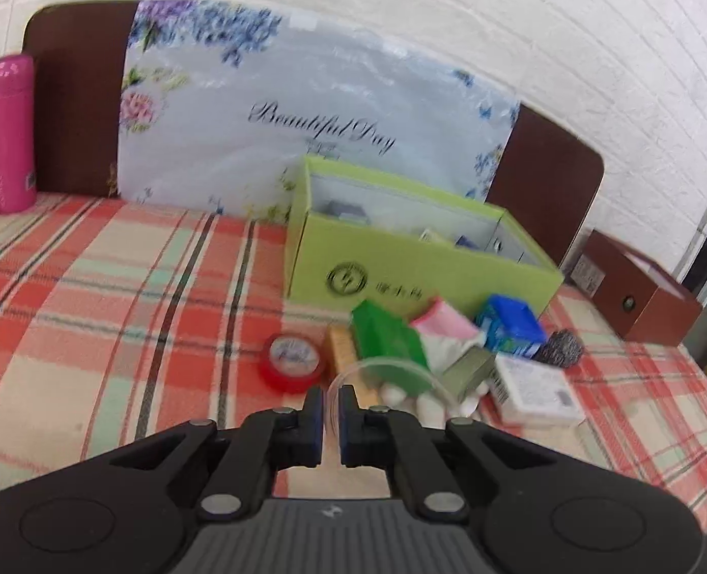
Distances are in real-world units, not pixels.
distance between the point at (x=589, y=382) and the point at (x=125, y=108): 63.4 centimeters.
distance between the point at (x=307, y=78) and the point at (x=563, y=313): 46.5 centimeters.
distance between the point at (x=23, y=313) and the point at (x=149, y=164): 24.3 centimeters.
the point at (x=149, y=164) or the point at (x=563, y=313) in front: The point at (x=149, y=164).
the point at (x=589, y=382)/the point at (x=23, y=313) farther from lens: The point at (x=589, y=382).
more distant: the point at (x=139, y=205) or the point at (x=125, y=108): The point at (x=139, y=205).
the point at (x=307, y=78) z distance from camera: 37.2 centimeters.
